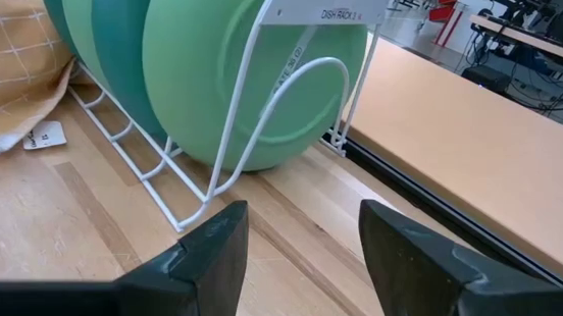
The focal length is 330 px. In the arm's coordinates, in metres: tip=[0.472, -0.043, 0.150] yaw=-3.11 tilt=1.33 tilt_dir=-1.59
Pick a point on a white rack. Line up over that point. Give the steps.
White rack: pixel (321, 2)
Where the gripper would land: below the picture
Offset right in the picture ≈ 0.016 m
Offset up in the picture ≈ 0.186 m
Picture right, in the arm's axes = (cos(yaw), sin(yaw)) = (cos(-3.11), sin(-3.11)) = (-1.000, -0.032)
Picture up, in the arm's axes = (-sin(yaw), cos(yaw)) = (0.032, -1.000)
Move = offset right × picture right + offset up × picture up = 0.016 × (-1.000, -0.032) + 0.186 × (0.032, -1.000) = (-0.010, -0.187) m
Goal = tip + move = (0.472, -0.043) + (-0.010, -0.187) = (0.462, -0.230) m
Length of the move = √((-0.010)² + (-0.187)²) = 0.187 m
Lined up before the move (within 0.02 m)? 0.187 ≥ 0.02, so no
